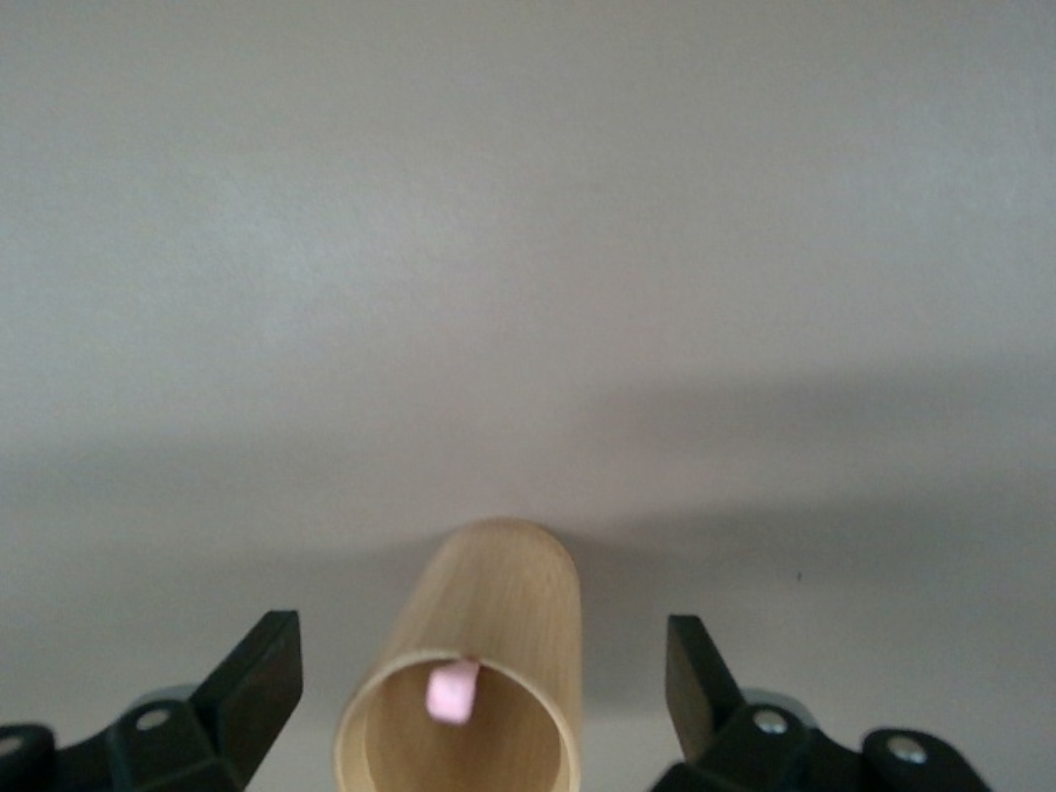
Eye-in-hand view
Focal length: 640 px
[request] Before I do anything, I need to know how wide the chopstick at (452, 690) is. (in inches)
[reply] 0.6 inches
